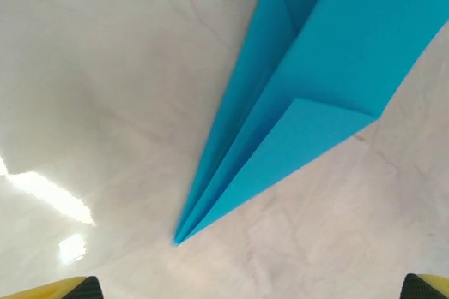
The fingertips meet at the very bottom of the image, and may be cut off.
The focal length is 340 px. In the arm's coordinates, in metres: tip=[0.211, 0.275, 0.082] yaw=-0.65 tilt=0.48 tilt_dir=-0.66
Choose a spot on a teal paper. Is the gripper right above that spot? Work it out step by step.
Teal paper: at (340, 27)
Spot straight below the gripper: (173, 180)
Error right in the image ≈ 0.082 m
Error up in the image ≈ 0.060 m
Image right, in the arm's axes = (cos(yaw), sin(yaw)) = (cos(-0.65), sin(-0.65)) = (0.796, -0.605)
Image up, in the arm's axes = (-sin(yaw), cos(yaw)) = (0.605, 0.796)
Move = error right * image right + error up * image up = 0.082 * (0.796, -0.605) + 0.060 * (0.605, 0.796) = (0.102, -0.002) m
Target = tip + move = (0.211, 0.275) + (0.102, -0.002) = (0.313, 0.273) m
Length of the move = sqrt(0.102^2 + (-0.002)^2) = 0.102 m
Lined up (within 0.02 m)? 0.102 >= 0.02, so no
